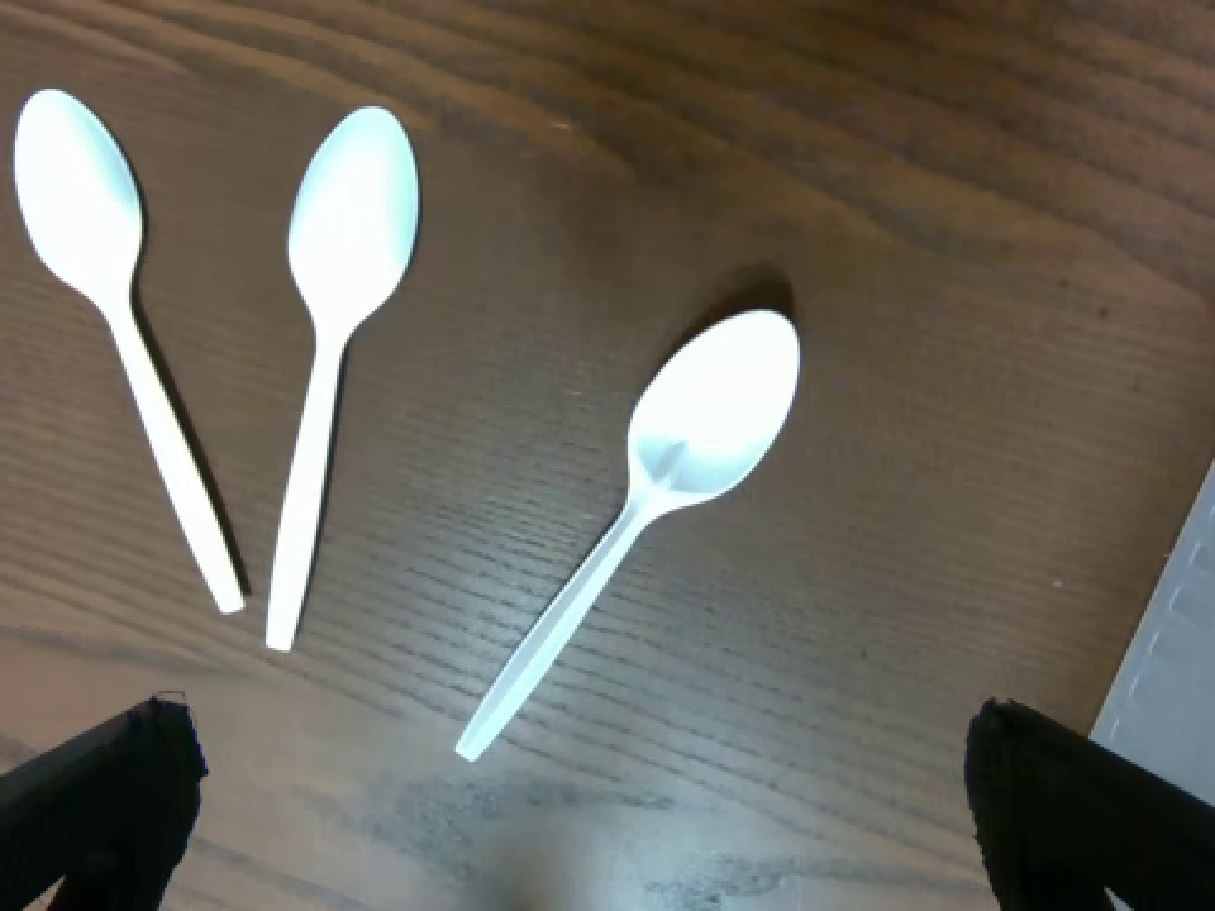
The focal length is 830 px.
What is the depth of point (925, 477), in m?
0.237
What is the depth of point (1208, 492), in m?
0.229
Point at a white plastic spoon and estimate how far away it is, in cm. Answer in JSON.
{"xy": [715, 403], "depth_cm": 22.8}
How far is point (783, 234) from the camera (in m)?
0.231
